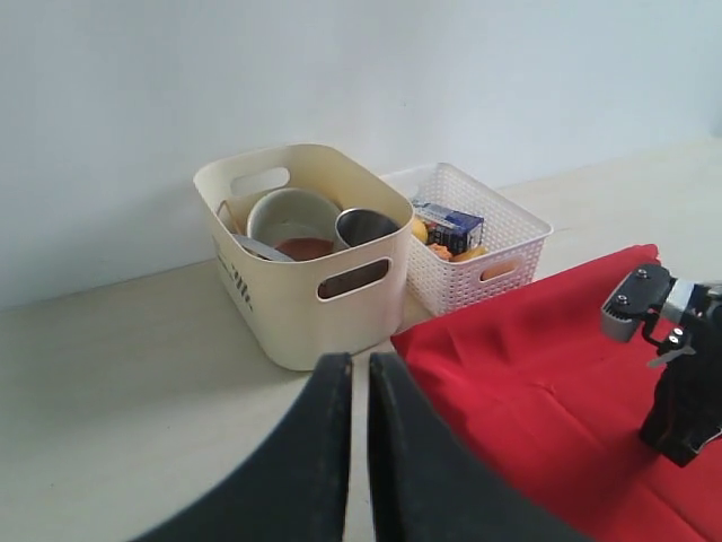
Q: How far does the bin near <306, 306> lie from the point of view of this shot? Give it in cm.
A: Somewhere near 49.3 cm.
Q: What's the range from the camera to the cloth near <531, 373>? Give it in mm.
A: That's 523 mm.
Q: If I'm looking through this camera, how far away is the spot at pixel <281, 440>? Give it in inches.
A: About 3.2 in.
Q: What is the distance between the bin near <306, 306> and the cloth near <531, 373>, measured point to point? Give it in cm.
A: 22.1 cm or so.
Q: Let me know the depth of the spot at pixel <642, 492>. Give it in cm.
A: About 41.9 cm from the camera.
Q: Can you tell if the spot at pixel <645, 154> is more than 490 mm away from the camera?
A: Yes.
